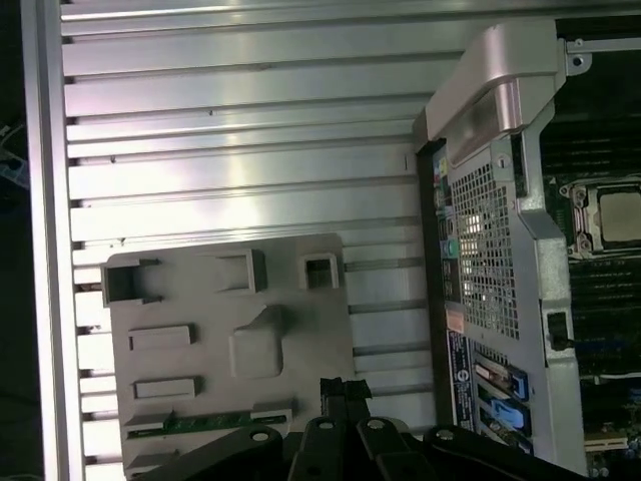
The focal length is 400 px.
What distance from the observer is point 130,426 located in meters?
0.334

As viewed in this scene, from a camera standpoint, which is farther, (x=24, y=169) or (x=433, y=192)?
(x=24, y=169)

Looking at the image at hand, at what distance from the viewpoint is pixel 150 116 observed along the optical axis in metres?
0.376

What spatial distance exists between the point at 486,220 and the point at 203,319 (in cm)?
25.2

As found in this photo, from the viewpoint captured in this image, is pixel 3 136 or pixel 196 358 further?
pixel 3 136

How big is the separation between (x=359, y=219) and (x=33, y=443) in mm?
1330

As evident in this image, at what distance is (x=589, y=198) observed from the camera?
0.357m

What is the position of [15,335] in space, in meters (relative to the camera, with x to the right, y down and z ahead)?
(-0.902, 0.265, 1.159)

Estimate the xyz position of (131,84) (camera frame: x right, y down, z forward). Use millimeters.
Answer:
(-180, -154, 375)

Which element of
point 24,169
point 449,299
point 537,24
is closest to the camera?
point 537,24

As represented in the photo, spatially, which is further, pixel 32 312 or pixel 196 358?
pixel 32 312

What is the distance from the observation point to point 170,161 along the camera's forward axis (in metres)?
0.374

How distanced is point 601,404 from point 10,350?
1429 mm

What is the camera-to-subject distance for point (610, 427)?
1.155ft

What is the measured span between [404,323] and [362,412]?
0.817ft

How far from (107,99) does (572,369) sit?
42.7cm

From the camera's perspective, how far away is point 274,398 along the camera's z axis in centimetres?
36.0

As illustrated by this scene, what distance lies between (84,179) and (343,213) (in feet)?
0.809

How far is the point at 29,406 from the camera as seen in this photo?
3.799ft

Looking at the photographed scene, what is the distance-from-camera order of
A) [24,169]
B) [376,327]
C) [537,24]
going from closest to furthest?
[537,24] < [376,327] < [24,169]

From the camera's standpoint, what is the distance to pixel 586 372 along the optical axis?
300 mm

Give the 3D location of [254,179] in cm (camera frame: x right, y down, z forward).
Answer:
(-6.2, -6.2, 37.5)

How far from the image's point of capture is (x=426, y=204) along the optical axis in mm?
359
